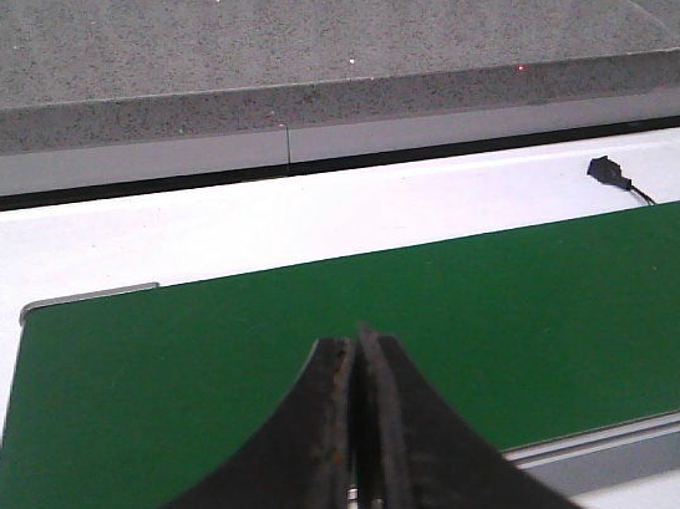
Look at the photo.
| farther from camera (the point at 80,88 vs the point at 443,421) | The point at 80,88 |
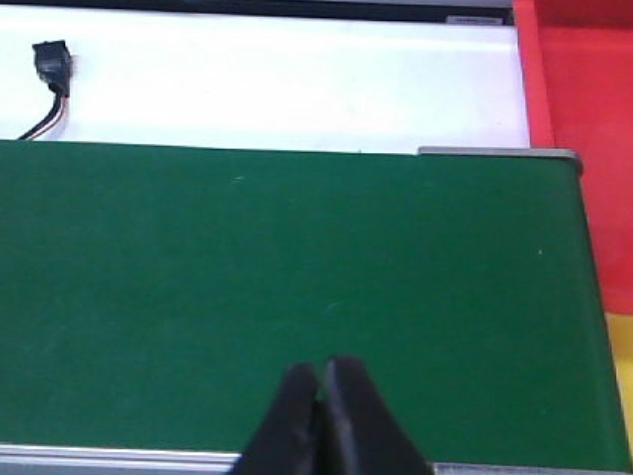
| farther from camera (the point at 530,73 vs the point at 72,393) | The point at 530,73 |
